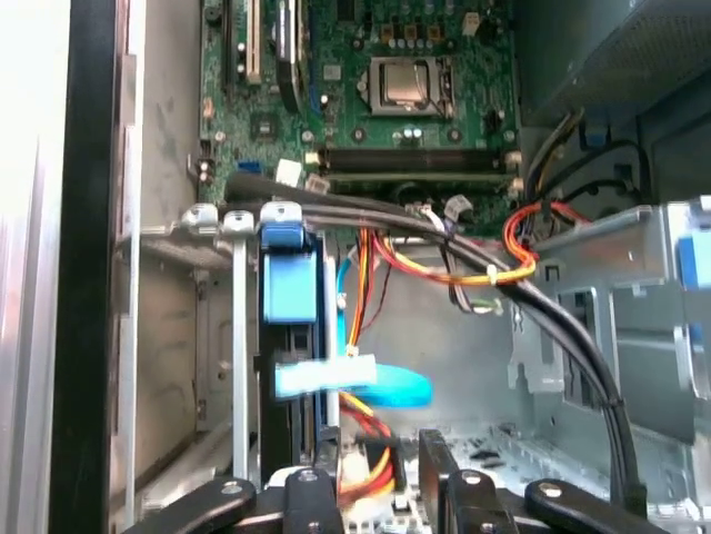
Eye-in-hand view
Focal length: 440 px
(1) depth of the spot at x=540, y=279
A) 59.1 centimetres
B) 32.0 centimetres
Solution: B) 32.0 centimetres
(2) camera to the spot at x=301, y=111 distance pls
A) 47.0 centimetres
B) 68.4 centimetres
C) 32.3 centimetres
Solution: C) 32.3 centimetres
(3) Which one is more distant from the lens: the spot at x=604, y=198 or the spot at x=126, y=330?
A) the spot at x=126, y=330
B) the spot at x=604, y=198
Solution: B) the spot at x=604, y=198
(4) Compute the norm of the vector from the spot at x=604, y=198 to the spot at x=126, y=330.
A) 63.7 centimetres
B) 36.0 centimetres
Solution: B) 36.0 centimetres
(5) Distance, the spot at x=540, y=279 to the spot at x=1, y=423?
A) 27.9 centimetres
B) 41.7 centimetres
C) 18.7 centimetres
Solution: B) 41.7 centimetres
